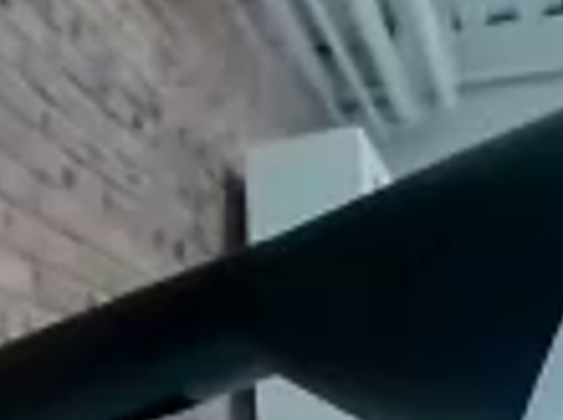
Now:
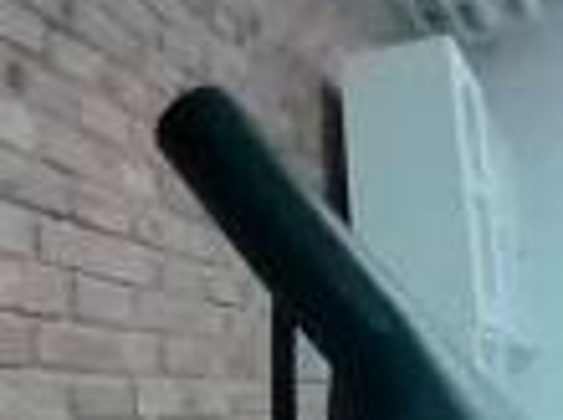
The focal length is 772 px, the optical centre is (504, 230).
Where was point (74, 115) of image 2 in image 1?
out of view
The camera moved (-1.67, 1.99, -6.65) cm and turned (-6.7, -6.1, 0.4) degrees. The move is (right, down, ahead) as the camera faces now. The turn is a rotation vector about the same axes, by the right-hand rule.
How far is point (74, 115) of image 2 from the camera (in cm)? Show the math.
In image 1: out of view, so can't triangulate
Depth by eye ≈ 88.0 cm
